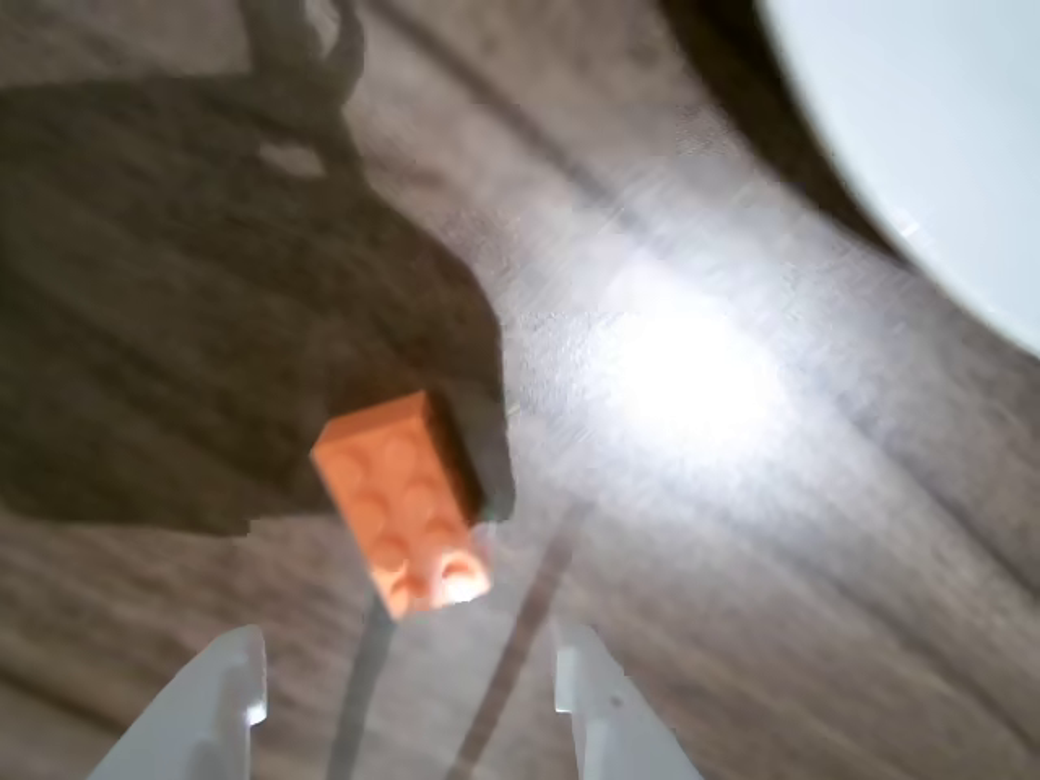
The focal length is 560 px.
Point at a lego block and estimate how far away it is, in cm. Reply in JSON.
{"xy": [402, 502], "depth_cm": 8.6}
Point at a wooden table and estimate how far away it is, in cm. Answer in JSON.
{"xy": [764, 538], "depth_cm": 10.9}
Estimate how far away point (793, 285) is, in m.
0.091
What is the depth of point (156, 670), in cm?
11.0
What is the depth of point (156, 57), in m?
0.074
